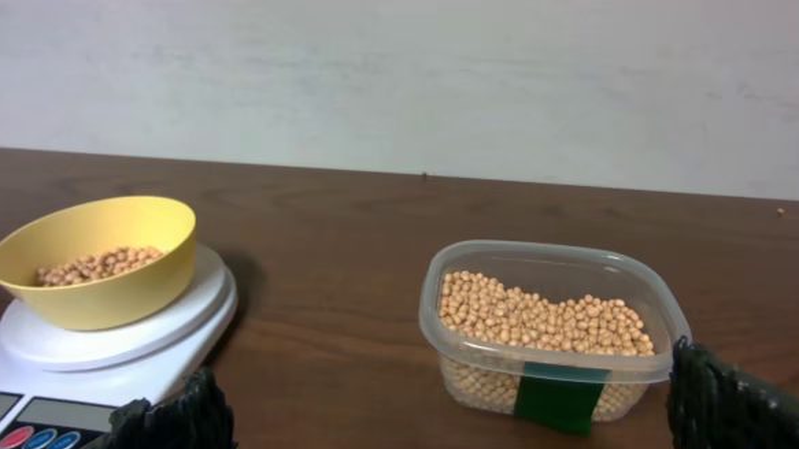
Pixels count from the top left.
To be level with the white scale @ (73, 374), the gripper must still advance 14.4 cm.
In the pointing direction, the distance still to close between the jaws and the small round yellow bowl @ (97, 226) is 24.2 cm.
To be in line with the small round yellow bowl, the fingertips should slide 26.0 cm left.
The lateral shift required before the jaws line up with the white scale is 22.7 cm left.
